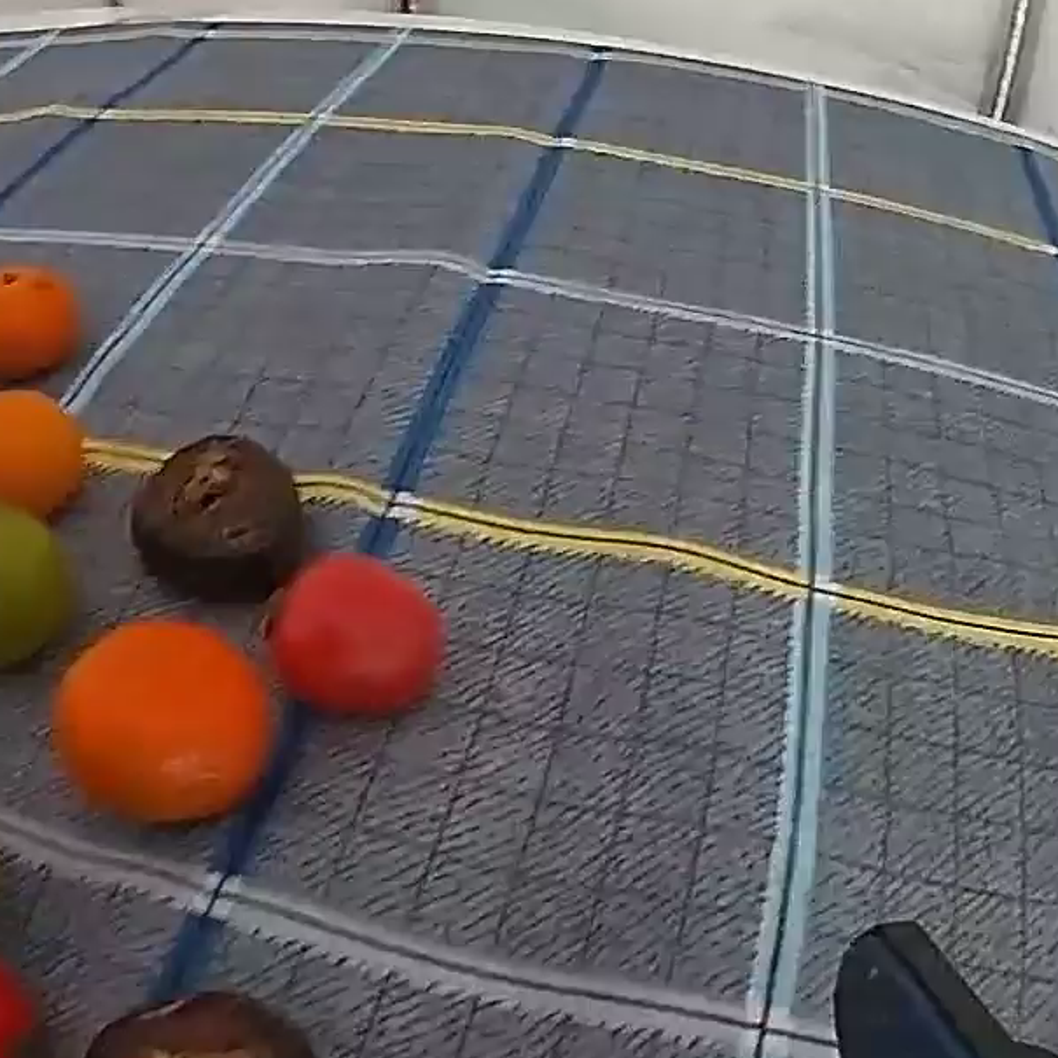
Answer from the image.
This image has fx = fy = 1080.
Is the red tomato near (x=352, y=628) more or less of a hazard to an arm working on the left side of the view than to one on the right?
=> more
Which border of the frame, right or left, lies nearest the red tomato near (x=352, y=628)?
=> left
